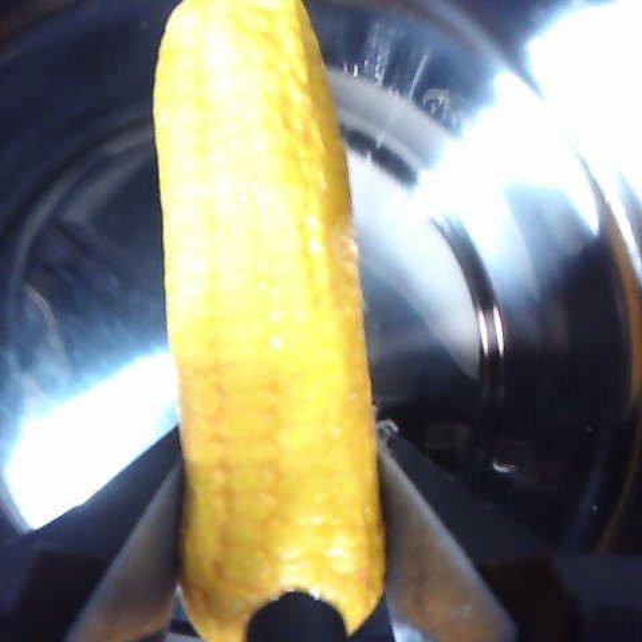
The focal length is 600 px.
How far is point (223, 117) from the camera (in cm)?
10.4
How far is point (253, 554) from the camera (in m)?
0.096
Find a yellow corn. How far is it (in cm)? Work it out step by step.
Position in the image: (272, 337)
Edges: (167, 324), (362, 312)
Size in pixels = sqrt((362 - 167)^2 + (324 - 312)^2) = 195 px
Physical size: about 3.5 cm
Depth = focal length * physical size / size in pixels = 600 * 3.5 / 195 = 10.8 cm
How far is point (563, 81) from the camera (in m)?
0.116
